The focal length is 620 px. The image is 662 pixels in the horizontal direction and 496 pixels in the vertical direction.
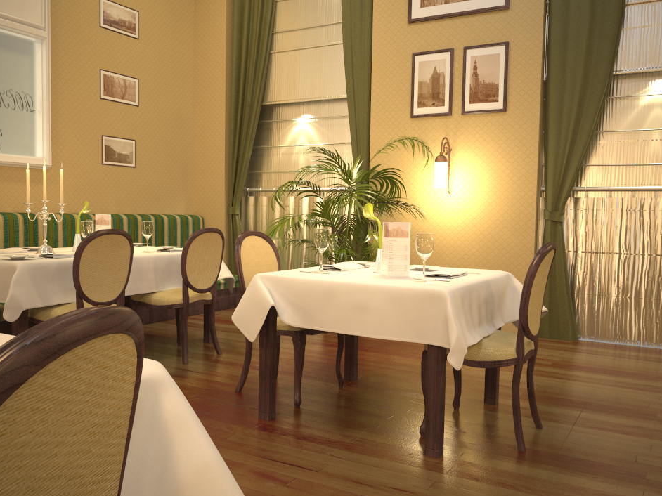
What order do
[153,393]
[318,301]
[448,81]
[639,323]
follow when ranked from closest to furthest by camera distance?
[153,393]
[318,301]
[639,323]
[448,81]

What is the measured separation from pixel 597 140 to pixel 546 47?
0.94m

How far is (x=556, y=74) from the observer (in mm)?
5389

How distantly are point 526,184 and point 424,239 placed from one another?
9.90ft

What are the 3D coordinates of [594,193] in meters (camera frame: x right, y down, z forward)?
(2.31, -0.48, 5.47)

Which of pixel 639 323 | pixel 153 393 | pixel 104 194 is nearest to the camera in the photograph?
pixel 153 393

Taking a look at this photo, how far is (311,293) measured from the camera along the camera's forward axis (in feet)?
9.73

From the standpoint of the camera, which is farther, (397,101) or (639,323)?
(397,101)

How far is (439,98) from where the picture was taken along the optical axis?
5.89 m

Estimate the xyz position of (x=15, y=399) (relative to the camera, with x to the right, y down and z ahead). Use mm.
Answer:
(-302, 145, 596)

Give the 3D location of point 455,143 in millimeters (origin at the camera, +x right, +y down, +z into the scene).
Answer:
(1168, -977, 5840)

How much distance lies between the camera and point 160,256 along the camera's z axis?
4.51 meters

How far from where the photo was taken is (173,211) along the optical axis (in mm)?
7202

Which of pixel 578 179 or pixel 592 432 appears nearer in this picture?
pixel 592 432

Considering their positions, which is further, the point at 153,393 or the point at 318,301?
the point at 318,301

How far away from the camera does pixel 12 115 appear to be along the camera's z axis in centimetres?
554

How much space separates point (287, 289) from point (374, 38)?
3.97 meters

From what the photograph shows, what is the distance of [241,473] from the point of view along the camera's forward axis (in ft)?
8.34

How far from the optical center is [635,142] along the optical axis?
529 centimetres

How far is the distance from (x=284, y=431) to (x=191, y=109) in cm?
523

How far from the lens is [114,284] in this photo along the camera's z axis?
384 centimetres

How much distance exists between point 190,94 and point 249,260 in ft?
14.0

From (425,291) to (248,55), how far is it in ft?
16.9
